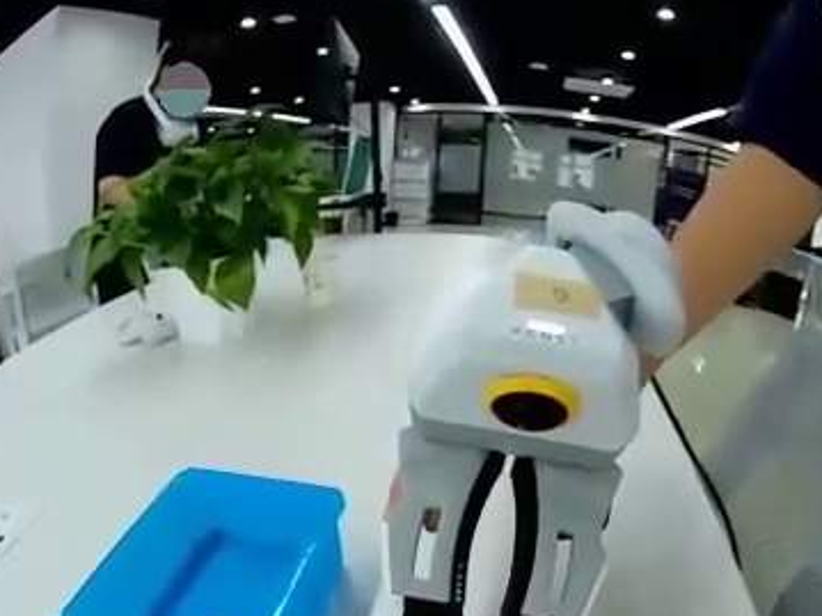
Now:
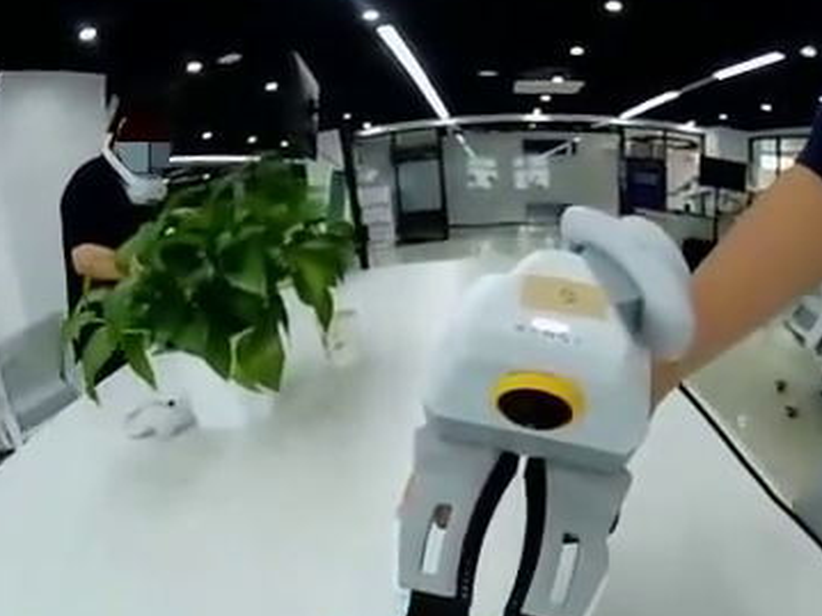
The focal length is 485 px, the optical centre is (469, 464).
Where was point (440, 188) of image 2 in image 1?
[479, 174]
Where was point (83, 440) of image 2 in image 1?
[76, 343]
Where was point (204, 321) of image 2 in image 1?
[189, 240]
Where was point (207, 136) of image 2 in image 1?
[255, 91]
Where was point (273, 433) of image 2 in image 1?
[244, 352]
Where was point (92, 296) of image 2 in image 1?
[103, 215]
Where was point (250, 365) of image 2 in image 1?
[225, 284]
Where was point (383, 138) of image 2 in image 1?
[430, 116]
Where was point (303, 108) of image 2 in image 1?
[338, 74]
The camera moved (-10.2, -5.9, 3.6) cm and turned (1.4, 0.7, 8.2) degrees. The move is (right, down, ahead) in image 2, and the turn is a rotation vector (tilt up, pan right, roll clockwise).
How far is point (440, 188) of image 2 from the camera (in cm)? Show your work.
Match in image 1: (479, 174)
Lens distortion: too large to triangulate
Depth ≈ 566.0 cm
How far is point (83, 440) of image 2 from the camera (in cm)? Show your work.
Match in image 1: (76, 343)
Lens distortion: too large to triangulate
Depth ≈ 62.3 cm
